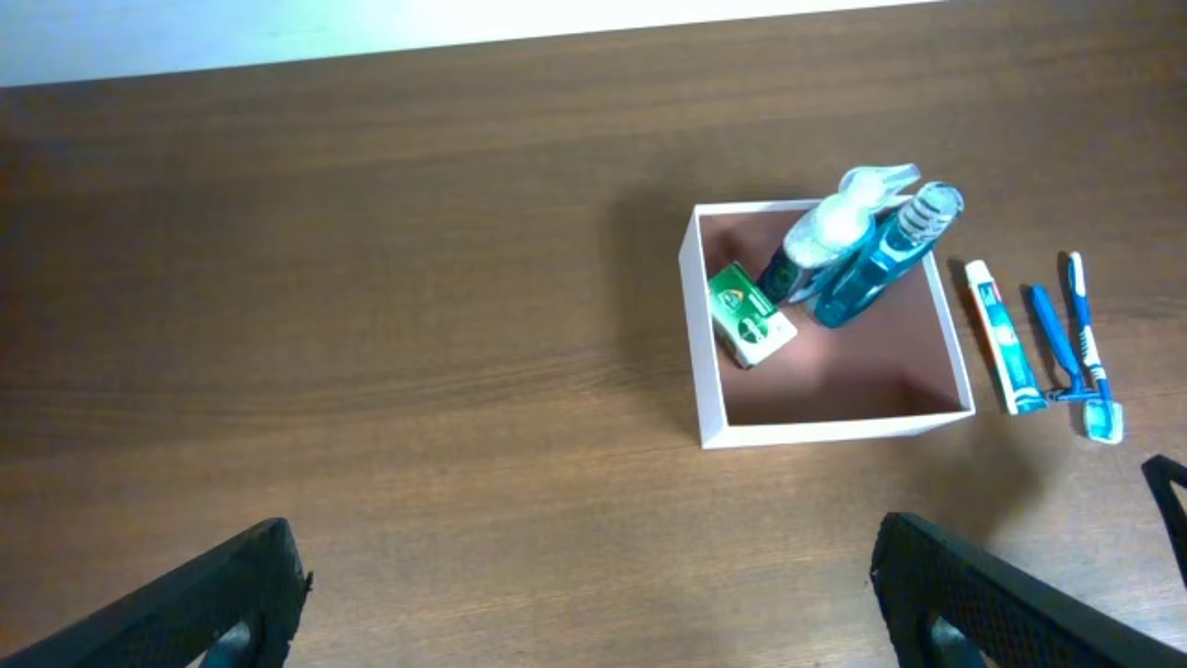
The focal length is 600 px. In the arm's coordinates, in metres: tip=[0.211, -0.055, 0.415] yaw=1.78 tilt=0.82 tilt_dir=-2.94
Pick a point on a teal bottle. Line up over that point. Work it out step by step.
Teal bottle: pixel (920, 219)
Going straight down, the gripper lands at: (587, 561)
Offset right in the picture ≈ 0.230 m
Offset up in the picture ≈ 0.227 m
Picture right, in the arm's axes = (cos(yaw), sin(yaw)) = (cos(1.78), sin(1.78)) = (-0.208, 0.978)
Picture up, in the arm's axes = (-sin(yaw), cos(yaw)) = (-0.978, -0.208)
Move = offset right × picture right + offset up × picture up = 0.230 × (-0.208, 0.978) + 0.227 × (-0.978, -0.208) = (-0.270, 0.178) m
Target = tip + move = (0.211, -0.055) + (-0.270, 0.178) = (-0.059, 0.123) m
Distance to move = √((-0.270)² + 0.178²) = 0.323 m
Already lined up (within 0.02 m)? 0.323 ≥ 0.02, so no
